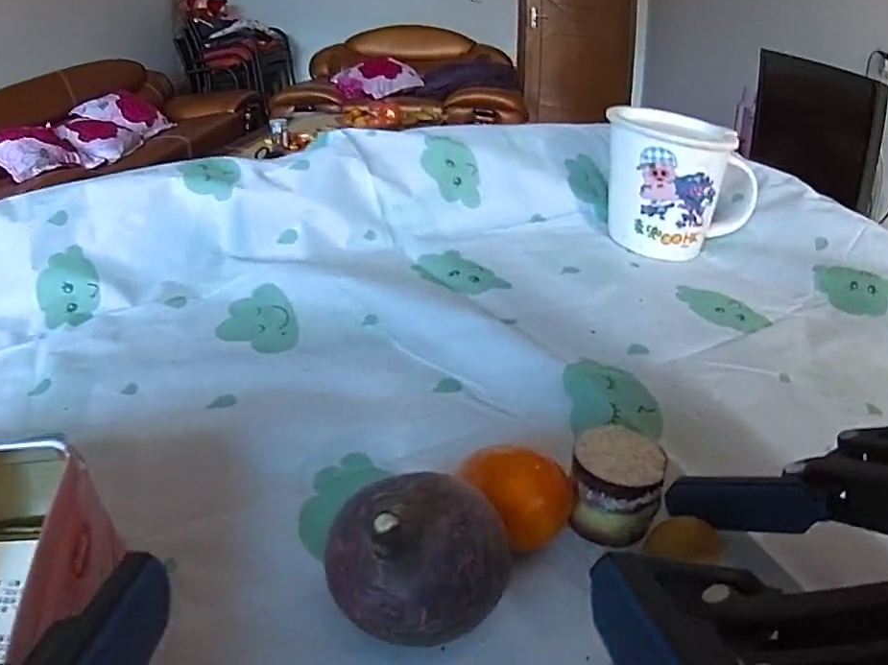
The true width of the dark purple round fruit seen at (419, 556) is 1.9 inches.
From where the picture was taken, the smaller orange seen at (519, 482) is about 6.7 inches away.
